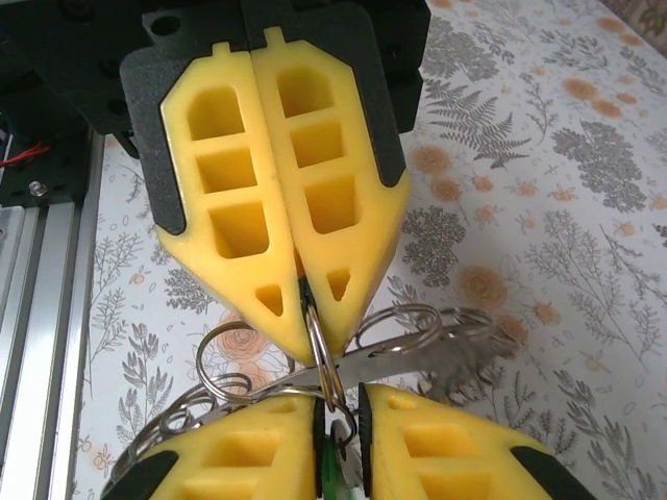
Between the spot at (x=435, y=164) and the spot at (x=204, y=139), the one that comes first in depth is the spot at (x=204, y=139).
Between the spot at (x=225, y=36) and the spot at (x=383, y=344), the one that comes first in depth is the spot at (x=225, y=36).
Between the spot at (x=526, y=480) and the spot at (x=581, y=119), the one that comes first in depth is the spot at (x=526, y=480).
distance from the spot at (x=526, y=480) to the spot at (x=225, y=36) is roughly 9.4 centimetres
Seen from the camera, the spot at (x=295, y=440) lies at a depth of 6.7 centimetres.
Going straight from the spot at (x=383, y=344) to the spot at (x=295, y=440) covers 23.2 centimetres.
